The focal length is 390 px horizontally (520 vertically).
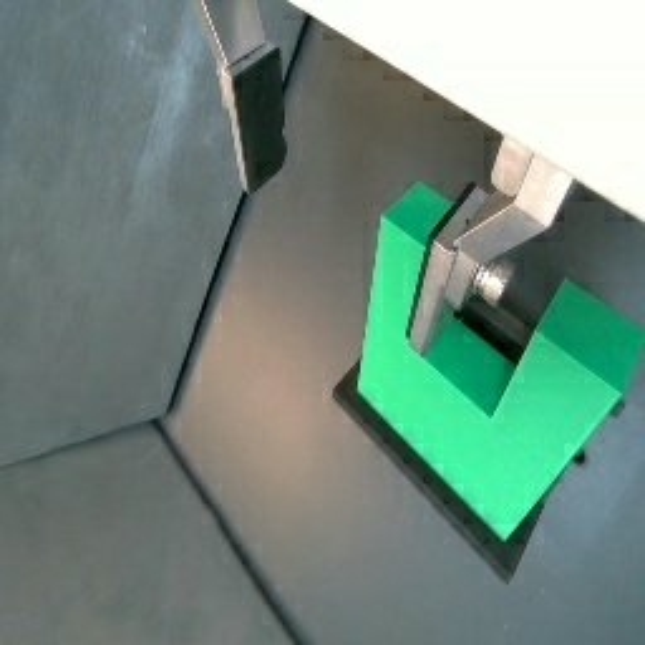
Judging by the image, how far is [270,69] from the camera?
0.142 meters

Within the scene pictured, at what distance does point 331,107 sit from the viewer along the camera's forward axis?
29.4 cm

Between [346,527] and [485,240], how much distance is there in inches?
8.62

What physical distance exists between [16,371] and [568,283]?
409 millimetres

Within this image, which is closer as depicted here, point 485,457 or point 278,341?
point 485,457

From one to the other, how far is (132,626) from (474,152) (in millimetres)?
354

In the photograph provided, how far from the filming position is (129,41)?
287mm

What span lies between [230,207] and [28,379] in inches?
8.39

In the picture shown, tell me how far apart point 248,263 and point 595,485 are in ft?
0.858

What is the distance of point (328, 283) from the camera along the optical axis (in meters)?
0.292

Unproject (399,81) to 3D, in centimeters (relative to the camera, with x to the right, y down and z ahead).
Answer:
(5.7, -12.3, 26.8)

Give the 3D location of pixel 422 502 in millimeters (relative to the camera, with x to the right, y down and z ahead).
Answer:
(69, 88, 254)

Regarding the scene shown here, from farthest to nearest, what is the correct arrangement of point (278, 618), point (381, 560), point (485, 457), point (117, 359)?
1. point (117, 359)
2. point (278, 618)
3. point (381, 560)
4. point (485, 457)

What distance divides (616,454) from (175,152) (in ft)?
1.074

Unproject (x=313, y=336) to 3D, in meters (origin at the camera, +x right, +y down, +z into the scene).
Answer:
(-0.001, 0.008, 0.298)

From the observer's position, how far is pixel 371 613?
0.270 meters

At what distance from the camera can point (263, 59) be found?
139 mm

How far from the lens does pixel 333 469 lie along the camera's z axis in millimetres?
287

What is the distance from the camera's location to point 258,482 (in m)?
0.322

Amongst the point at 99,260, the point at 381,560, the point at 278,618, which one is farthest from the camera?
the point at 99,260

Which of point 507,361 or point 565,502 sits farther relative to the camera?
point 565,502

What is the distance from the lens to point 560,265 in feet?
0.715

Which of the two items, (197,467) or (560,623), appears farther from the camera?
(197,467)
